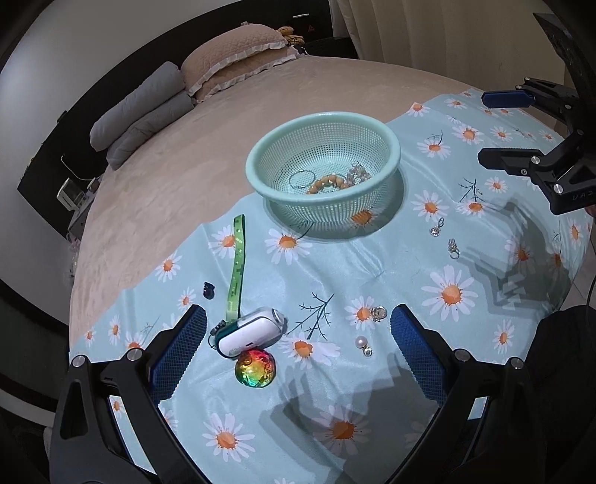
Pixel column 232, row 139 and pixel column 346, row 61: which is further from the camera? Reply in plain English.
Of pixel column 232, row 139 and pixel column 346, row 61, the more distant from the viewpoint is pixel column 346, row 61.
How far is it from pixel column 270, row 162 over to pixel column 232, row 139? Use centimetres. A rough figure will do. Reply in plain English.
The distance of pixel column 270, row 162 from pixel column 232, row 139 is about 27 cm.
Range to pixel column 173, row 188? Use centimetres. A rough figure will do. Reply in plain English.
The photo places pixel column 173, row 188 at a depth of 49 cm.
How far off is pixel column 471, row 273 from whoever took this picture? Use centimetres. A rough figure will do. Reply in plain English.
The camera is separated from pixel column 471, row 273 by 20 cm.
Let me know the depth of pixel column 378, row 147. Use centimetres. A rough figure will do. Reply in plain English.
The range from the camera to pixel column 378, row 147 is 31 cm.
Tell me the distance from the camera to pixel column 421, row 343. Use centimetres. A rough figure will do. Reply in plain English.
The photo places pixel column 421, row 343 at a depth of 8 cm.
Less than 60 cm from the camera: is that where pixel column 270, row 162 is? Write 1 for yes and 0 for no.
1
